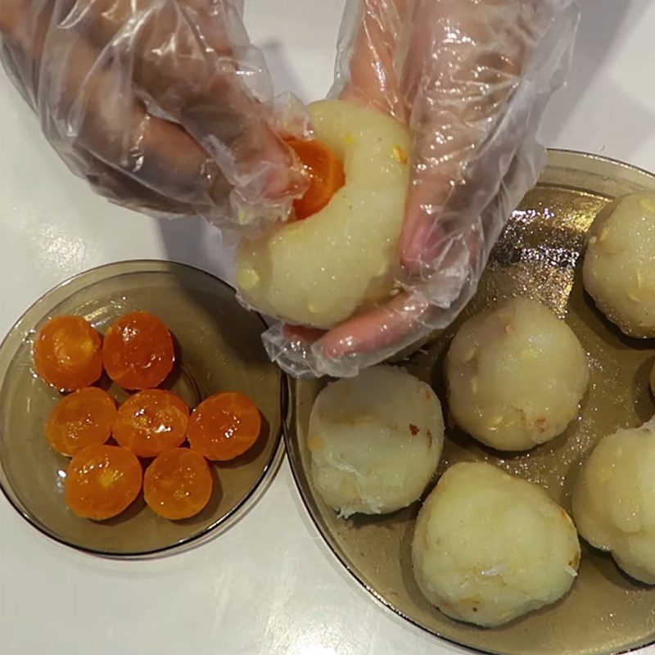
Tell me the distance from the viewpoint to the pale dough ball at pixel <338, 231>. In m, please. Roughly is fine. Approximately 0.38 m.
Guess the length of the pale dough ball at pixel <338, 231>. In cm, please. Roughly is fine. Approximately 8 cm.
